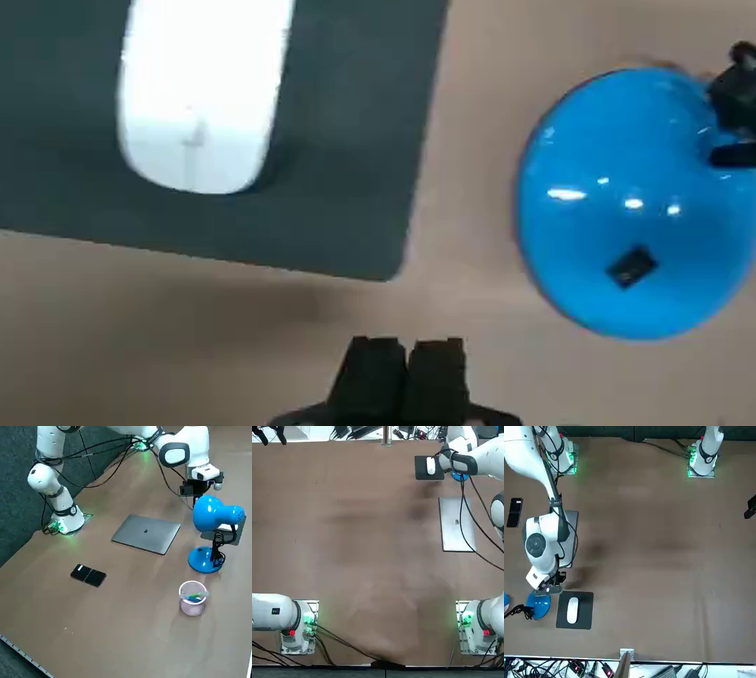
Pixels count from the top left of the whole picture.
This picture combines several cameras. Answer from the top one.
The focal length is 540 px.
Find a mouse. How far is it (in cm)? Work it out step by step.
Pixel: (206, 54)
Opposite edges: (124, 41), (283, 70)
Size in the image = sqrt((283 - 124)^2 + (70 - 41)^2) = 162 px
Real size ≈ 6.2 cm
Depth = focal length * real size / size in the image = 540 * 6.2 / 162 = 20.7 cm
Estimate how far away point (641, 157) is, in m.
0.27
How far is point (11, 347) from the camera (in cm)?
22.2
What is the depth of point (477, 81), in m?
0.26
